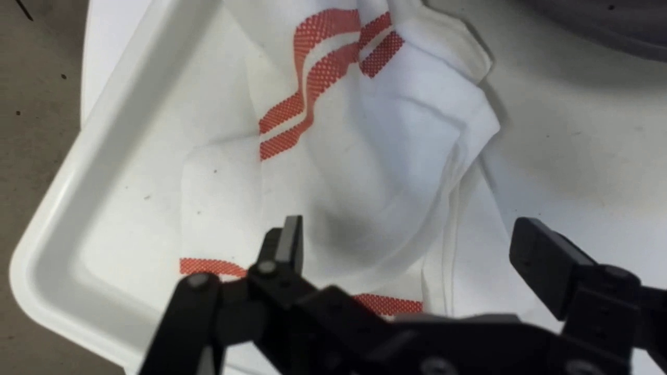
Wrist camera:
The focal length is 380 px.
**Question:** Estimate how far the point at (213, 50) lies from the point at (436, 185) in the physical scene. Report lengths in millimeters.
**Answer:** 142 mm

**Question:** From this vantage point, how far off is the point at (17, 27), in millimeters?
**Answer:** 877 mm

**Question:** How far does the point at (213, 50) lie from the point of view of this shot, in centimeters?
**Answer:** 21.3 cm

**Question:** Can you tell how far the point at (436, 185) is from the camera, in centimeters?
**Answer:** 16.9 cm

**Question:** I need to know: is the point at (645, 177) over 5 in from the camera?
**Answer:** Yes

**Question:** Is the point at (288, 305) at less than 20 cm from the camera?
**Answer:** Yes

